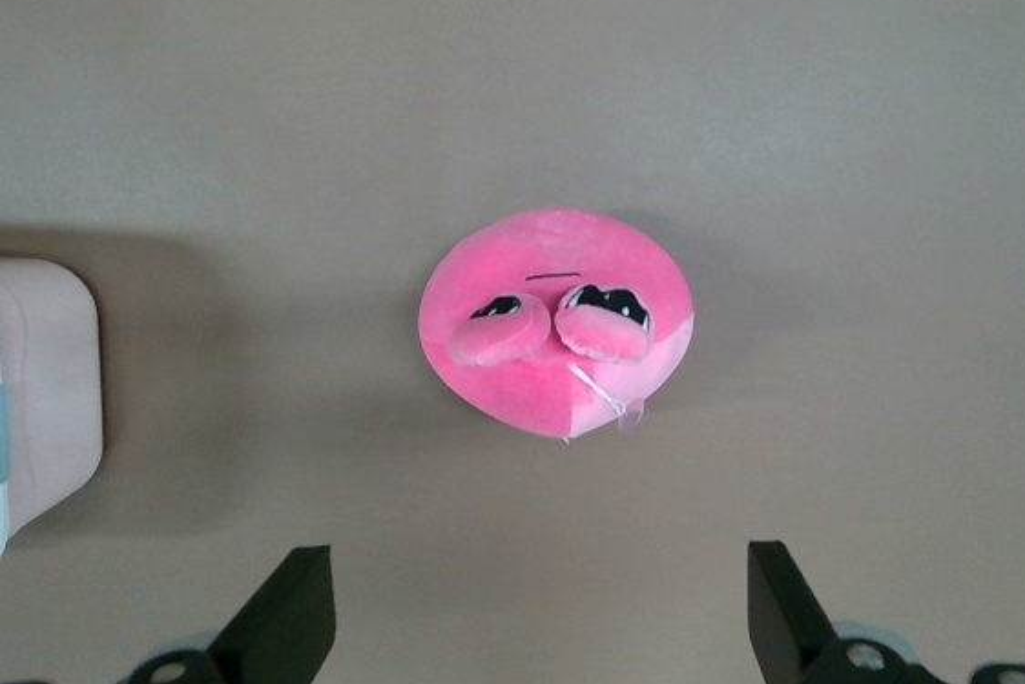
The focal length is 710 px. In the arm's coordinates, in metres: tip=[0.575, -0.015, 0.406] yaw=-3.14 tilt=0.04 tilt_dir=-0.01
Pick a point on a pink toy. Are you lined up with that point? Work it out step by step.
Pink toy: pixel (557, 312)
Where the gripper would land: (581, 356)
Error right in the picture: about -0.015 m
Error up in the picture: about 0.022 m
Picture right, in the arm's axes = (cos(yaw), sin(yaw)) = (cos(-3.14), sin(-3.14)) = (-1.000, -0.002)
Picture up, in the arm's axes = (-sin(yaw), cos(yaw)) = (0.002, -1.000)
Move = error right * picture right + error up * picture up = -0.015 * (-1.000, -0.002) + 0.022 * (0.002, -1.000) = (0.015, -0.022) m
Goal = tip + move = (0.575, -0.015) + (0.015, -0.022) = (0.590, -0.037) m
Distance to move = sqrt(0.015^2 + (-0.022)^2) = 0.027 m
Lined up (within 0.02 m)? 0.027 >= 0.02, so no
